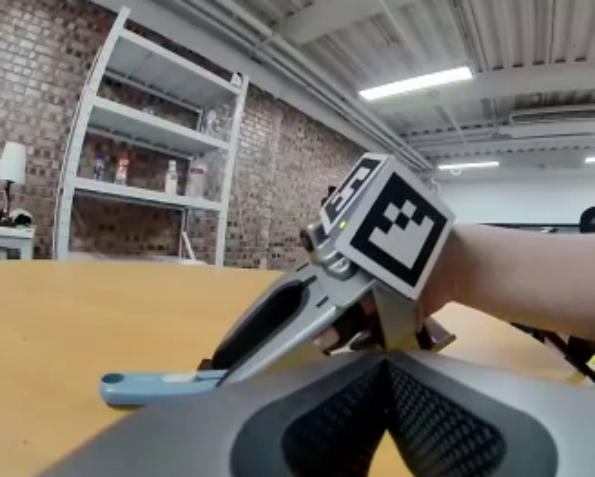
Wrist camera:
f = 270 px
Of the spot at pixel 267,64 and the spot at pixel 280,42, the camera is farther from the spot at pixel 267,64.
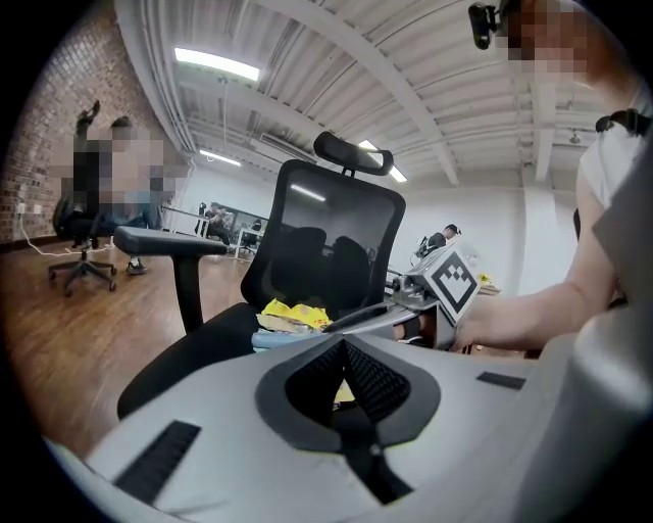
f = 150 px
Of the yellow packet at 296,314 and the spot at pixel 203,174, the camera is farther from the spot at pixel 203,174.
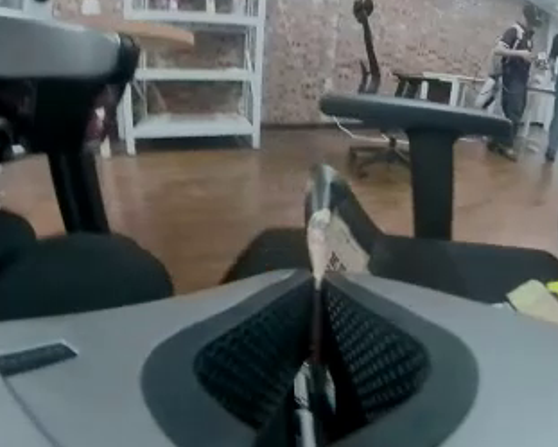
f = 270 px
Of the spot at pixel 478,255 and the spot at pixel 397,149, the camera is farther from the spot at pixel 397,149.
